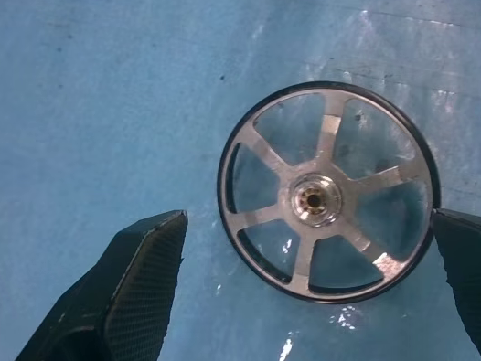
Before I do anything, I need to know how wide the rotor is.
About 8.1cm across.

